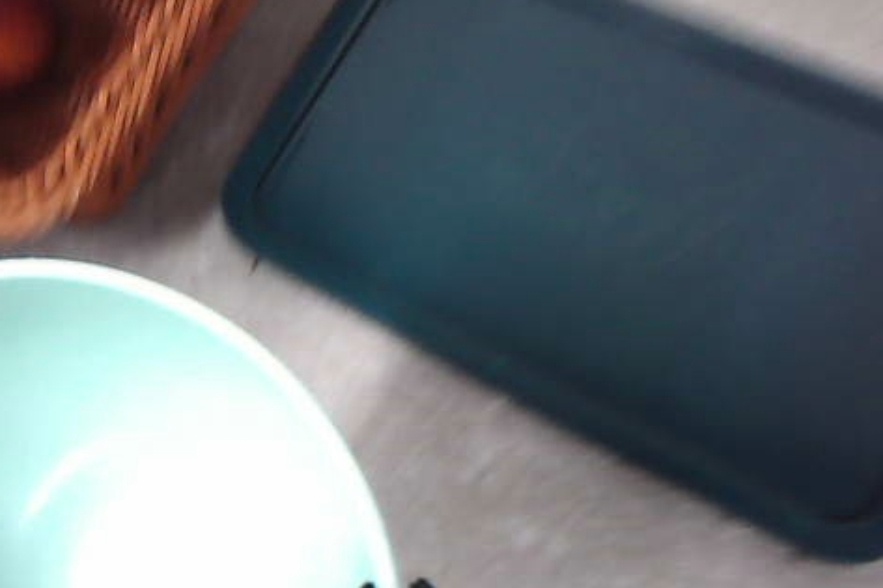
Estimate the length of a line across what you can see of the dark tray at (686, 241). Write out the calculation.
True span ≈ 15.6 cm
Edges: (542, 409), (731, 42)
Span in the image = √((731 − 542)² + (409 − 42)²) = 413 px
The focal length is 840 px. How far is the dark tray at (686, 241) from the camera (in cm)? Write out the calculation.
Distance = focal length × true span ÷ span in the image = 840 × 15.6 ÷ 413 = 31.7 cm
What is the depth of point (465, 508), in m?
0.289
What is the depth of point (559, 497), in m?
0.286
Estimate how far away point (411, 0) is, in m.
0.339
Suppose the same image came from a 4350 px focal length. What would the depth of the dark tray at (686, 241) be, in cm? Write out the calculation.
Distance = focal length × true span ÷ span in the image = 4350 × 15.6 ÷ 413 = 164.3 cm
